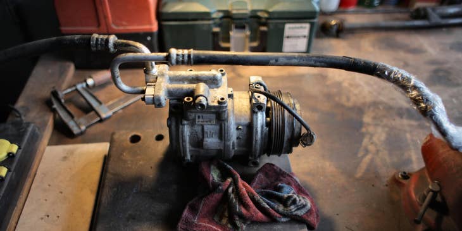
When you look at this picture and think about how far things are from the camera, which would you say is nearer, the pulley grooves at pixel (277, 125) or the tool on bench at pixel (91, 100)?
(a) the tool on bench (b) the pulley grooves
b
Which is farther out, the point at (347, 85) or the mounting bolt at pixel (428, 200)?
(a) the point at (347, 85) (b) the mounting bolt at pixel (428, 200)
a
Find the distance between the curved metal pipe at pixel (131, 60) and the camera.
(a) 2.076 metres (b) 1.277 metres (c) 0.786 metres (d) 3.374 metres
c
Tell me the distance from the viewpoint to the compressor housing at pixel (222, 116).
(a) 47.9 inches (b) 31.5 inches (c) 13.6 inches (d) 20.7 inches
b
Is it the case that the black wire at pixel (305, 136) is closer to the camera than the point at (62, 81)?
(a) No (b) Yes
b
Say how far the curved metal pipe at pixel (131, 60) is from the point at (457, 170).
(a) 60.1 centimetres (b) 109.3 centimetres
a
